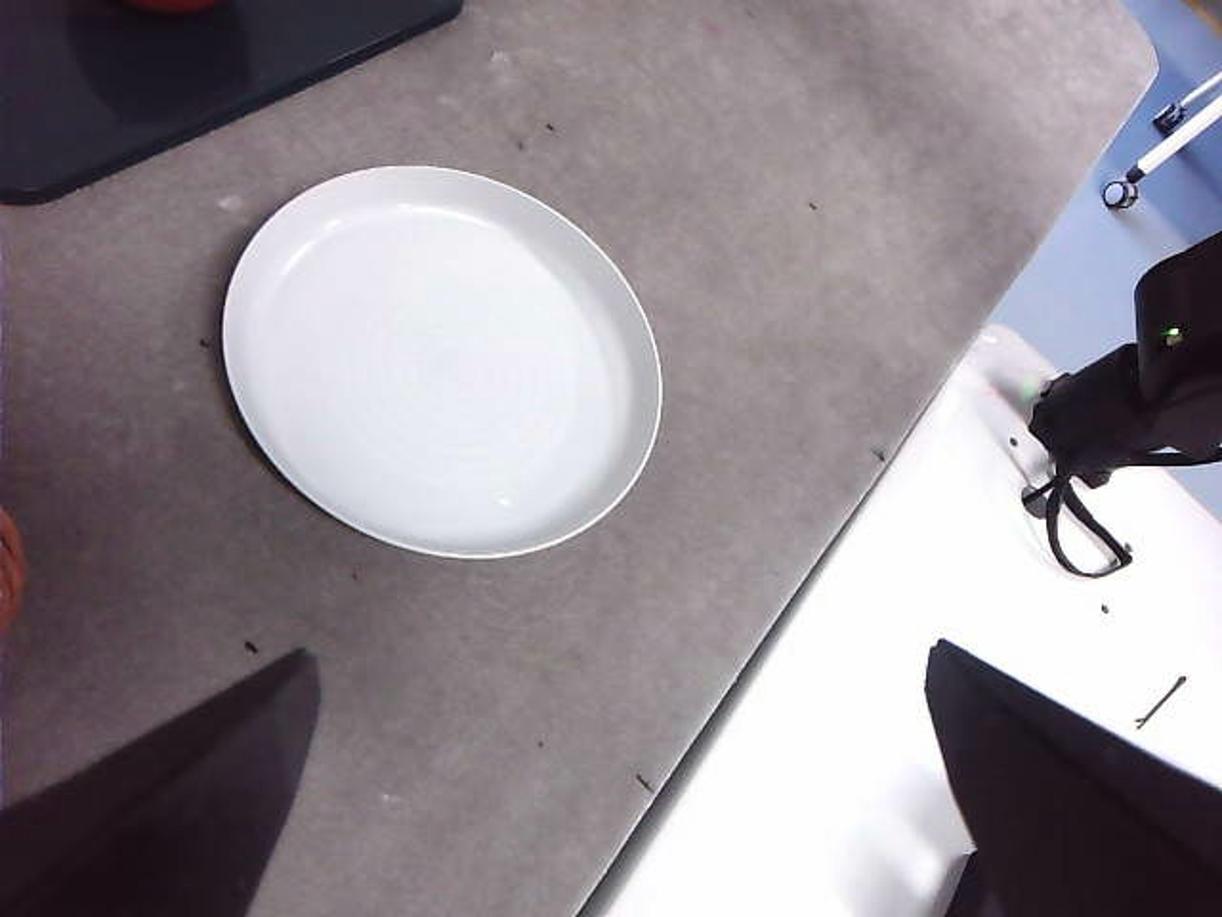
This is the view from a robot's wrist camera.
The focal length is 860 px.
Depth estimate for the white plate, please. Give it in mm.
382
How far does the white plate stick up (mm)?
16
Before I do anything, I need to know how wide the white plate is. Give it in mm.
187
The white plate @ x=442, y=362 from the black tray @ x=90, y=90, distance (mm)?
180
